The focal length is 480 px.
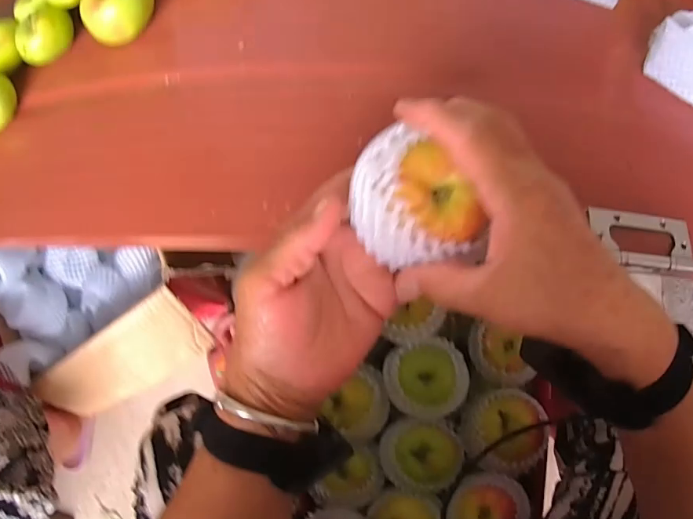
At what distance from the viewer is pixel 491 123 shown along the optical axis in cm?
21.7

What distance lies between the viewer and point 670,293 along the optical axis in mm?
709

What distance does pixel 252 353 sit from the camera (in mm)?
228

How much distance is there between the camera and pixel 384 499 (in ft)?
1.434

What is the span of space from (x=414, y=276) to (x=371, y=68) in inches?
10.65

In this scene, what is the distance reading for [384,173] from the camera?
0.741 ft

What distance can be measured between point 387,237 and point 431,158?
0.044m

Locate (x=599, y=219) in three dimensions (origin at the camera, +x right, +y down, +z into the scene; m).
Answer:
(0.196, -0.035, 0.341)

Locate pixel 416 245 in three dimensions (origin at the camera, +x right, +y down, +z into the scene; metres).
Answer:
(0.033, -0.007, 0.226)

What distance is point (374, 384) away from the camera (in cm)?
46.3

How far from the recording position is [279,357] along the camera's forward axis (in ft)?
0.754

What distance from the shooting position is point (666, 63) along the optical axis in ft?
1.122

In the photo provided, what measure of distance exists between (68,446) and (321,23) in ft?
2.405

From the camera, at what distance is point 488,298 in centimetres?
20.9

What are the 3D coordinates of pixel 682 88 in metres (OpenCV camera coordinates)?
(0.310, -0.173, 0.356)

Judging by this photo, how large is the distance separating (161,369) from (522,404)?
46.7 centimetres
